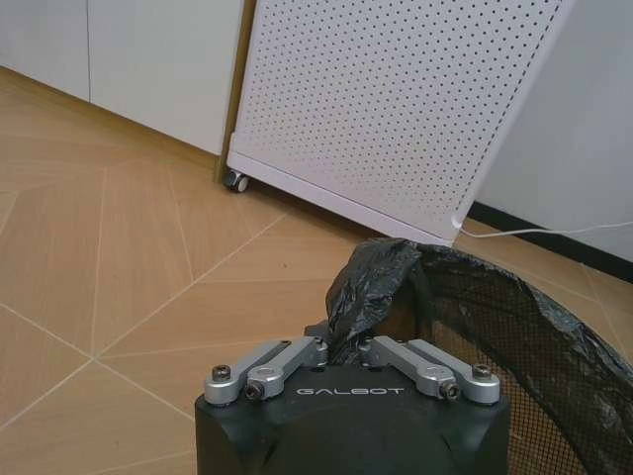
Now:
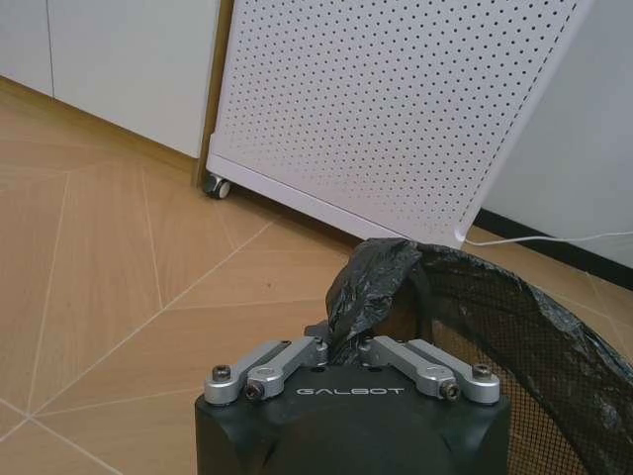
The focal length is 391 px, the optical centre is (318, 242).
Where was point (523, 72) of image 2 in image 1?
[509, 75]
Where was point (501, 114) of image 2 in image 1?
[491, 112]
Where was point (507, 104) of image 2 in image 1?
[496, 103]
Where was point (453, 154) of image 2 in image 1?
[449, 149]
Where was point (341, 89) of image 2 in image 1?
[349, 92]
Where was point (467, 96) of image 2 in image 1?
[460, 97]
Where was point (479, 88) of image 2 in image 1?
[471, 90]
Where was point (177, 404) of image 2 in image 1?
[210, 355]
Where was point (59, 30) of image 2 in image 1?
[98, 42]
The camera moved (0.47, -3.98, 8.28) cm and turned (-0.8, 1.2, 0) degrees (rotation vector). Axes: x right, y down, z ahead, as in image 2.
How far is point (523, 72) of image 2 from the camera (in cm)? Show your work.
Match in image 1: (509, 75)
Lens distortion: small
Corrected for the turn = (509, 75) rotated by (0.8, -1.2, 0) degrees = (500, 70)
Shift in x = 500 - 523 = -23 px
Pixels from centre = 500 - 318 = 182 px
Depth = (focal length * move right - pixels from centre * move ahead) / shift = (391 * 0.47 - 182 * 8.28) / (-23) = (183.77 - 1506.96) / (-23) = -1323.19 / (-23) = 57.5 cm
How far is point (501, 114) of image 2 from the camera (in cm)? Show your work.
Match in image 1: (491, 112)
Lens distortion: small
Corrected for the turn = (491, 112) rotated by (0.8, -1.2, 0) degrees = (482, 107)
Shift in x = 482 - 501 = -19 px
Pixels from centre = 482 - 318 = 164 px
Depth = (focal length * move right - pixels from centre * move ahead) / shift = (391 * 0.47 - 164 * 8.28) / (-19) = (183.77 - 1357.92) / (-19) = -1174.15 / (-19) = 61.8 cm
